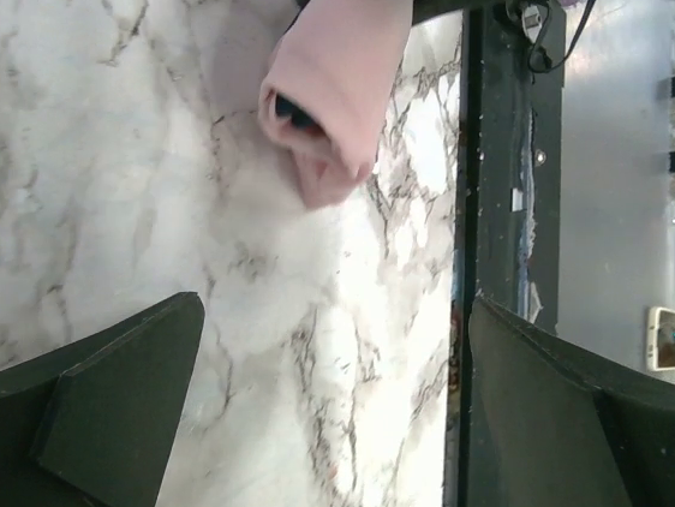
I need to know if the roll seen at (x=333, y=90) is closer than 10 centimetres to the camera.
no

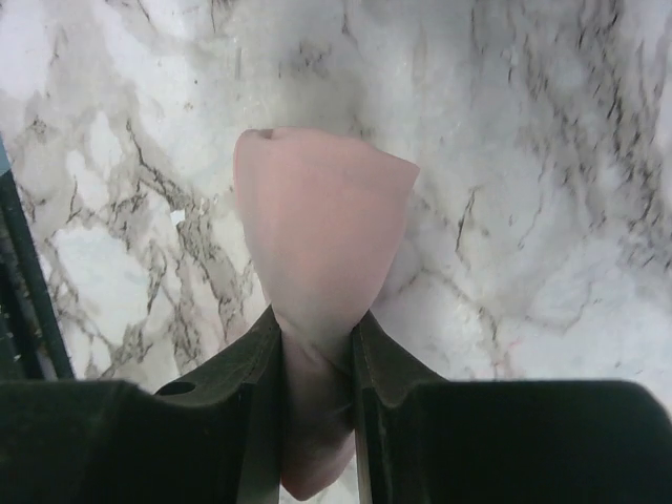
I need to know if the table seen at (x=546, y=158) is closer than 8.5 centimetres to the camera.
no

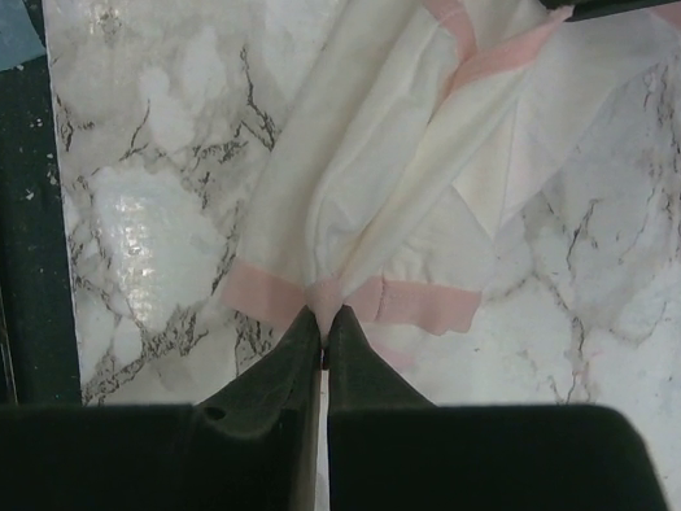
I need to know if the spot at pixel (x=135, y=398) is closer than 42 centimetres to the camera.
yes

